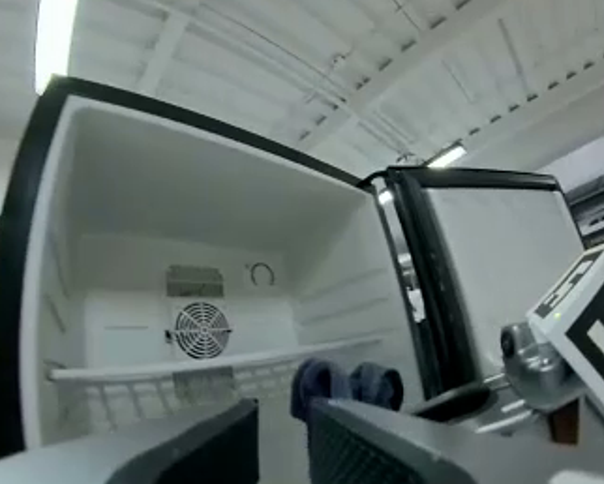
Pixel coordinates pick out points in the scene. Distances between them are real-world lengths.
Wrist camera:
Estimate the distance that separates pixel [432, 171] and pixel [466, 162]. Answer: 11.0 ft
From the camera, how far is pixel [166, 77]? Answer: 5.8 ft
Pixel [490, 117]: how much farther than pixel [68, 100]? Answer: 8.4 ft
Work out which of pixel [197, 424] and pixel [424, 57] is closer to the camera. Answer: Pixel [197, 424]
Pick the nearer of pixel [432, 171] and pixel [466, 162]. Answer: Pixel [432, 171]
